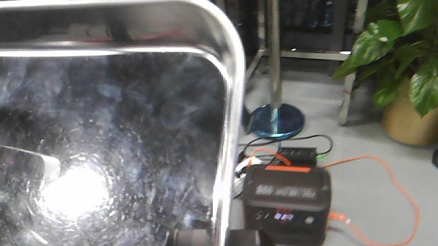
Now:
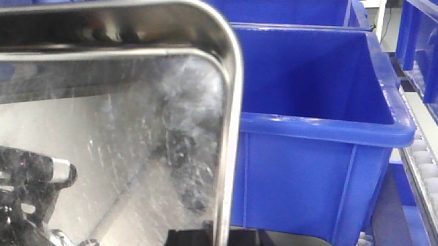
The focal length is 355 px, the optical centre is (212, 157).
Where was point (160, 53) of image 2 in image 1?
[158, 51]
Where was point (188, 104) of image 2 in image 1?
[187, 103]
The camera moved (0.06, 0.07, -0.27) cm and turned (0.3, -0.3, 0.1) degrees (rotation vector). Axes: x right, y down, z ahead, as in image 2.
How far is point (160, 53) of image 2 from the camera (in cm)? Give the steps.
Match in image 1: (158, 51)
Lens distortion: small
With the camera's turn undone = (158, 51) rotated by (-0.3, 0.3, -0.1) degrees = (160, 53)
Shift in x = 160 − 160 = 0 px, too small to triangulate
Estimated depth ≈ 16.2 cm
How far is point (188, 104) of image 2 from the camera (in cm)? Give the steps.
Match in image 1: (187, 103)
Lens distortion: small
With the camera's turn undone = (187, 103) rotated by (-0.3, 0.3, -0.1) degrees = (189, 105)
Shift in x = 189 − 188 = 1 px, too small to triangulate
Estimated depth ≈ 15.4 cm
